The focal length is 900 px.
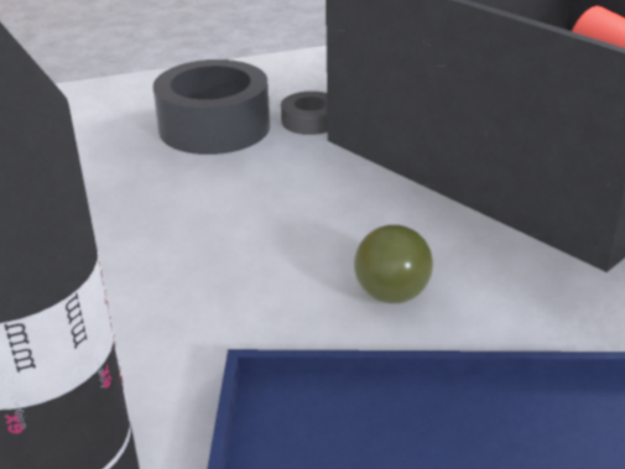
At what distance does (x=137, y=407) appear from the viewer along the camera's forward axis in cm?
56.6

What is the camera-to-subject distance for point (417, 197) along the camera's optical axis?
767 millimetres

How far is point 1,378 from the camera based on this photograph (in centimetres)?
41.0

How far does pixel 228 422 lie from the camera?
534mm

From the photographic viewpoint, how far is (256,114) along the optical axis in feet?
2.750

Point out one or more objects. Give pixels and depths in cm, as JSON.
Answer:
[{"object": "ball", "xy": [394, 264], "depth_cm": 61.0}]

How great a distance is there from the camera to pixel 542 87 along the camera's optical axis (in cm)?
64.7

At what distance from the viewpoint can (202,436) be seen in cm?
54.4

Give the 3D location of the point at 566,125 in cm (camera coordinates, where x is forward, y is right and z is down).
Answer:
(64.6, 18.3, -7.9)

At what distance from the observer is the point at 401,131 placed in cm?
77.4
